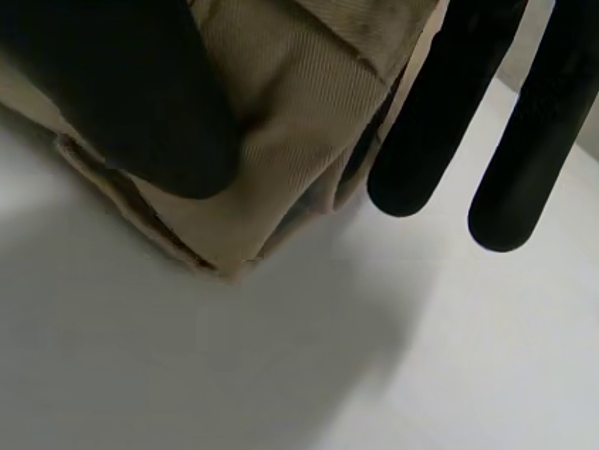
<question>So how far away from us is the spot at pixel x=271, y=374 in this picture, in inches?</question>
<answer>5.1 in.</answer>
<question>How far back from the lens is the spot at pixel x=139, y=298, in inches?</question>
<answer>4.8 in.</answer>
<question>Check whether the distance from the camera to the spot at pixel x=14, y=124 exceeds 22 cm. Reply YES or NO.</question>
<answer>NO.</answer>
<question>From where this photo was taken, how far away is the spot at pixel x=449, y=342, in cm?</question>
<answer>18.0 cm.</answer>
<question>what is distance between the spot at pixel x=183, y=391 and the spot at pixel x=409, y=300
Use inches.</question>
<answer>3.6 in.</answer>
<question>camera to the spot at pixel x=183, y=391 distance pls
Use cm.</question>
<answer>11.5 cm.</answer>
